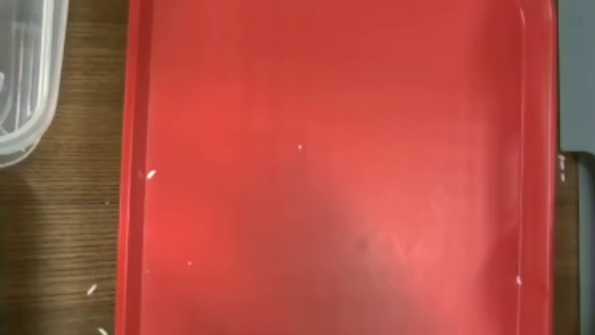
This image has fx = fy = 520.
<question>Taking depth into account, what's the distance between the surface at <184, 67> and the surface at <185, 128>? Measure in cm. Number only.</question>
<answer>3.3</answer>
<question>From where this photo was taken, how far away is the surface at <184, 67>? Measure in cm. Number only.</question>
<answer>27.8</answer>
<question>What's the distance from my viewpoint to the surface at <37, 86>? Measure in cm. Number only.</question>
<answer>23.8</answer>
<question>Guess how far the surface at <78, 15> is from the lens. Measure in cm. Number only.</question>
<answer>25.5</answer>
<question>What distance separates the surface at <90, 147> from the surface at <24, 101>? Measure in cm. Number only.</question>
<answer>3.8</answer>
